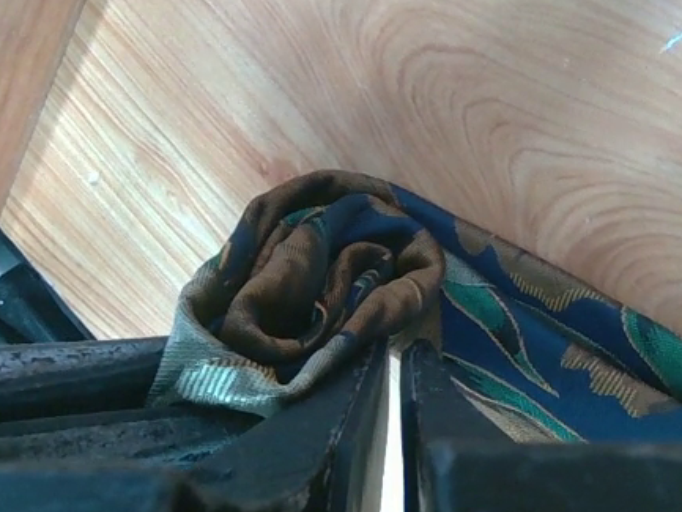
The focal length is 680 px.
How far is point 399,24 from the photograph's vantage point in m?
0.139

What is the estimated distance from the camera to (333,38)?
149 millimetres

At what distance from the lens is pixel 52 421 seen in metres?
0.094

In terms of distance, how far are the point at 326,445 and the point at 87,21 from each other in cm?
15.3

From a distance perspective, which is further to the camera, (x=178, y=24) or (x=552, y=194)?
(x=178, y=24)

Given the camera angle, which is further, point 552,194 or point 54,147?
point 54,147

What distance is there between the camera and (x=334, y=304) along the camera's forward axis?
0.418ft

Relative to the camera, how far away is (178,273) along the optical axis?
0.212 m

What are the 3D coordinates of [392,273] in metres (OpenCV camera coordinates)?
(0.011, 0.004, 0.141)

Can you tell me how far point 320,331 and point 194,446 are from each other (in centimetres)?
3.2

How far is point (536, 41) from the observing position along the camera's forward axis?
0.407 feet

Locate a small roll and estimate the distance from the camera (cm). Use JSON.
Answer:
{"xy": [312, 268], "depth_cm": 12.7}

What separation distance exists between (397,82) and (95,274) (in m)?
0.139

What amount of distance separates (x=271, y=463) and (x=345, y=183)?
8.4 cm

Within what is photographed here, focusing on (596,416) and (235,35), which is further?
(235,35)

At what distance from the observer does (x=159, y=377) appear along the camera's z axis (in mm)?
105

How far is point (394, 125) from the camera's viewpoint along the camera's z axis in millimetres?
148

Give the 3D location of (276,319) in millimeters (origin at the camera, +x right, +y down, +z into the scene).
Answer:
(-11, 11, 118)
